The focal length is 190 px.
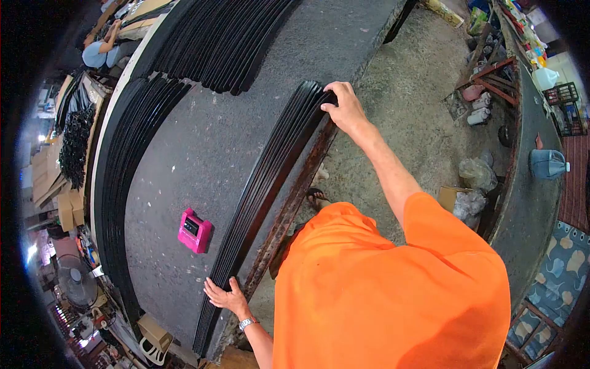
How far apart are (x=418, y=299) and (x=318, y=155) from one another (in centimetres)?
39.8

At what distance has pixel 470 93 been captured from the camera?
1.016 m

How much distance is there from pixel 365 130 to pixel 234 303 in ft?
1.925

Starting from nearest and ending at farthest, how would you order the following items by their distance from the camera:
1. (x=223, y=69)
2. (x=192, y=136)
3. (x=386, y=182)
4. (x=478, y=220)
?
(x=386, y=182), (x=223, y=69), (x=192, y=136), (x=478, y=220)

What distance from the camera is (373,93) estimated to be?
3.901 ft

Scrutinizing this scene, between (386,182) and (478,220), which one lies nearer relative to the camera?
(386,182)

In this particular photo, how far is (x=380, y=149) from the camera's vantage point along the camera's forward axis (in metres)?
0.356

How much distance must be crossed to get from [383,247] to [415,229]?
0.298 feet

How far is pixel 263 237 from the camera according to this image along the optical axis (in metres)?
0.487

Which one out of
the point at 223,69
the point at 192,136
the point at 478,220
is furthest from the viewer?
the point at 478,220

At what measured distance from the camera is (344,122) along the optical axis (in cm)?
37.2

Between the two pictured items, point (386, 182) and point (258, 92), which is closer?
point (386, 182)

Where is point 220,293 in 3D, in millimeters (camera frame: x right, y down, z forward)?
(-283, 319, 473)

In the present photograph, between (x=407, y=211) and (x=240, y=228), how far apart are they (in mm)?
398

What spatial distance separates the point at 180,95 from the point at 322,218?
0.613 metres

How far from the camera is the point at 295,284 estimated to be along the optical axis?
32.0 centimetres

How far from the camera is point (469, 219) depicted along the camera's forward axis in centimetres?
106.4

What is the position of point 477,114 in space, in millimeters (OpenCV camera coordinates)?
(1376, -630, 1028)

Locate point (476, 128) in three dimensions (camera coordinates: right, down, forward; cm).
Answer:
(146.2, -55.3, 114.2)

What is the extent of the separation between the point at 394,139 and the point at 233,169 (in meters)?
1.127

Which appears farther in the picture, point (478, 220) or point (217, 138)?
point (478, 220)

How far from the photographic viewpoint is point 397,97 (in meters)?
1.183

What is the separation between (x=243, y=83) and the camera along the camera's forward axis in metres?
0.440
